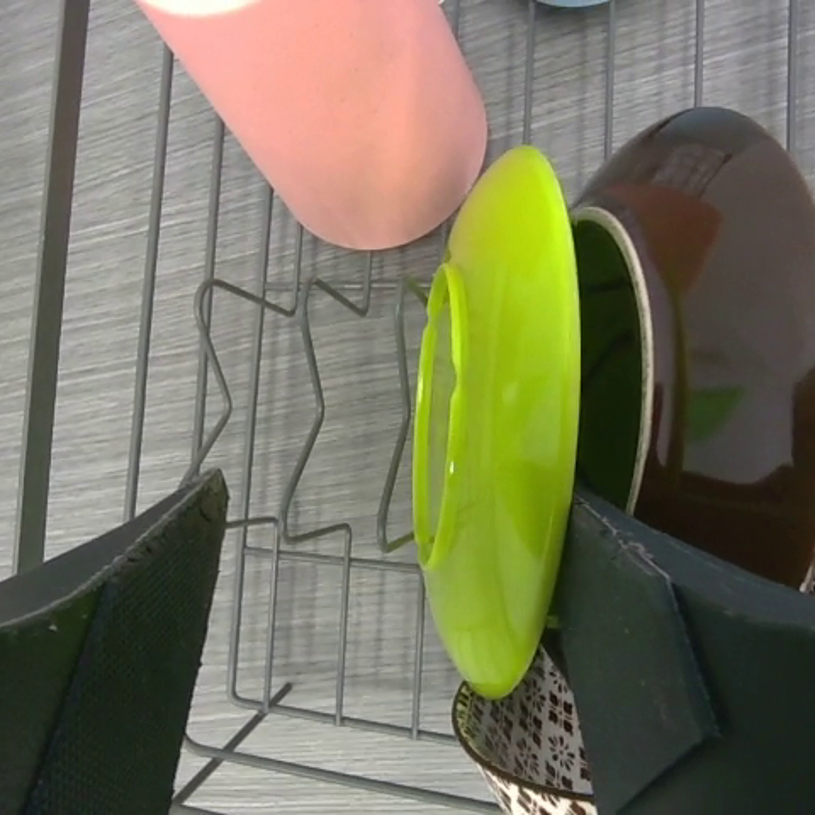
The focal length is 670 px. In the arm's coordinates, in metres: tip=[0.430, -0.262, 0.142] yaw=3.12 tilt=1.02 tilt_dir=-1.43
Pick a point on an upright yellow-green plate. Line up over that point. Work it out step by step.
Upright yellow-green plate: pixel (498, 427)
Going straight down, the gripper lands at: (470, 492)
Error right in the picture ≈ 0.026 m
Error up in the picture ≈ 0.013 m
Picture right, in the arm's axes = (cos(yaw), sin(yaw)) = (cos(3.12), sin(3.12)) = (-1.000, 0.022)
Picture up, in the arm's axes = (-sin(yaw), cos(yaw)) = (-0.022, -1.000)
Move = error right × picture right + error up × picture up = 0.026 × (-1.000, 0.022) + 0.013 × (-0.022, -1.000) = (-0.026, -0.012) m
Goal = tip + move = (0.430, -0.262) + (-0.026, -0.012) = (0.404, -0.274) m
Distance to move = √((-0.026)² + (-0.012)²) = 0.029 m
Lined up to begin with (within 0.02 m)? 0.029 ≥ 0.02, so no
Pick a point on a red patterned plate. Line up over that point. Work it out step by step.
Red patterned plate: pixel (727, 340)
Going straight down, the gripper lands at: (470, 492)
Error right in the picture ≈ 0.066 m
Error up in the picture ≈ 0.025 m
Picture right, in the arm's axes = (cos(yaw), sin(yaw)) = (cos(3.12), sin(3.12)) = (-1.000, 0.022)
Picture up, in the arm's axes = (-sin(yaw), cos(yaw)) = (-0.022, -1.000)
Move = error right × picture right + error up × picture up = 0.066 × (-1.000, 0.022) + 0.025 × (-0.022, -1.000) = (-0.067, -0.024) m
Goal = tip + move = (0.430, -0.262) + (-0.067, -0.024) = (0.363, -0.286) m
Distance to move = √((-0.067)² + (-0.024)²) = 0.071 m
Lined up to begin with (within 0.02 m)? 0.071 ≥ 0.02, so no
